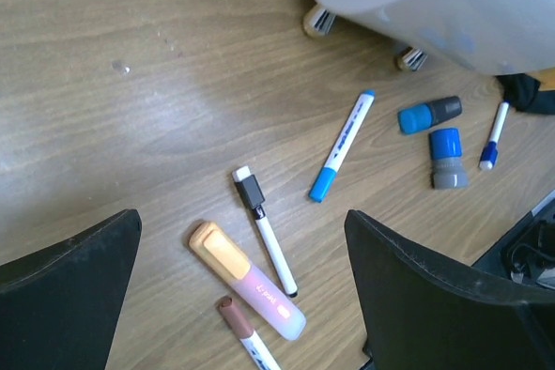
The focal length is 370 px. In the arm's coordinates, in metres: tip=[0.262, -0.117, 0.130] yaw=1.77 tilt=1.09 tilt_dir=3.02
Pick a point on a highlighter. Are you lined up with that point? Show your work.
Highlighter: at (247, 280)
Going straight down, the gripper lands at: (160, 218)
Offset right in the picture ≈ 0.060 m
Offset up in the picture ≈ -0.044 m
Picture right, in the arm's axes = (cos(yaw), sin(yaw)) = (cos(1.77), sin(1.77)) = (-0.198, 0.980)
Picture up, in the arm's axes = (-sin(yaw), cos(yaw)) = (-0.980, -0.198)
Move = offset right · picture right + offset up · picture up = 0.060 · (-0.198, 0.980) + (-0.044) · (-0.980, -0.198) = (0.031, 0.068) m
New position = tip + move = (0.262, -0.117) + (0.031, 0.068) = (0.293, -0.049) m
Distance to move = √(0.031² + 0.068²) = 0.075 m
Lined up (within 0.02 m)? 0.075 ≥ 0.02, so no
